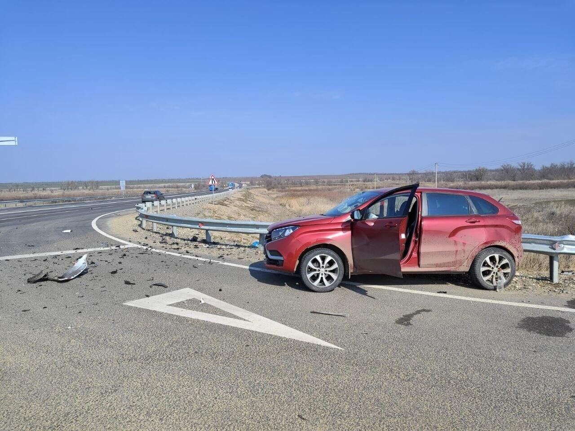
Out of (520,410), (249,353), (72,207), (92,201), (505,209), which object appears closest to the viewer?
(520,410)

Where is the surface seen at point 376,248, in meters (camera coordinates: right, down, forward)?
(1.37, 0.50, 6.45)

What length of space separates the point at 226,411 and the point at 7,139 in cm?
2994

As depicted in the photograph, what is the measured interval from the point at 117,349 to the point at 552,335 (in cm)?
489

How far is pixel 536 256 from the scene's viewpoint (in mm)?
9344

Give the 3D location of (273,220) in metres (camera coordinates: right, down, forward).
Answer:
(-1.13, 0.39, 34.28)

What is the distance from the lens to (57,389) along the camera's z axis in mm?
3588

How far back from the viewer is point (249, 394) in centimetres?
348

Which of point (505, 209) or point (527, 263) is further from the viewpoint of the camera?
point (527, 263)

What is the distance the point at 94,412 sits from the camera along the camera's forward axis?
323 centimetres

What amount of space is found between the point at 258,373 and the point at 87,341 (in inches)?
84.5

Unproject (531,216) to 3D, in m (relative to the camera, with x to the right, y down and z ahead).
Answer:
(13.62, 0.06, 23.23)

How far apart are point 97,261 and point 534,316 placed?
8548 mm

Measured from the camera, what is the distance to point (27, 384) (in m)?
3.70

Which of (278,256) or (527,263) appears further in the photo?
(527,263)

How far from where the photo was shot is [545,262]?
9.04m

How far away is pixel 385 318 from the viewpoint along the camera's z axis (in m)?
5.44

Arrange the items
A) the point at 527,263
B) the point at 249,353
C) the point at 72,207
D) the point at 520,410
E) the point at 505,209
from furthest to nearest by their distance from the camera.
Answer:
the point at 72,207 > the point at 527,263 > the point at 505,209 > the point at 249,353 > the point at 520,410

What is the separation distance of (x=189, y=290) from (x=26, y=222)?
1708cm

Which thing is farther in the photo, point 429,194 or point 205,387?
point 429,194

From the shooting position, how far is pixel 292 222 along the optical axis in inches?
283

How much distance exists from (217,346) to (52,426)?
1.74m

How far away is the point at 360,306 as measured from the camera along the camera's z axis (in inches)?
236
